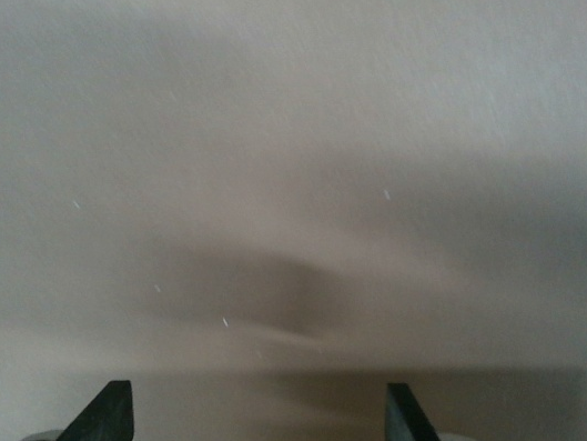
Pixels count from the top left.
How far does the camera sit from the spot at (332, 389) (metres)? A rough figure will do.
0.22 m.
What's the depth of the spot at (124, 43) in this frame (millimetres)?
167 mm.
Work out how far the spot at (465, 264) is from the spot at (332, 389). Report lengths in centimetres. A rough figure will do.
9 cm.
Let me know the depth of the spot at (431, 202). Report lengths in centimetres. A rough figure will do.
19 cm.
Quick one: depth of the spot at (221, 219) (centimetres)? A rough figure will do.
19 cm.
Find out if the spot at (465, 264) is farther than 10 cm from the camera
Yes.
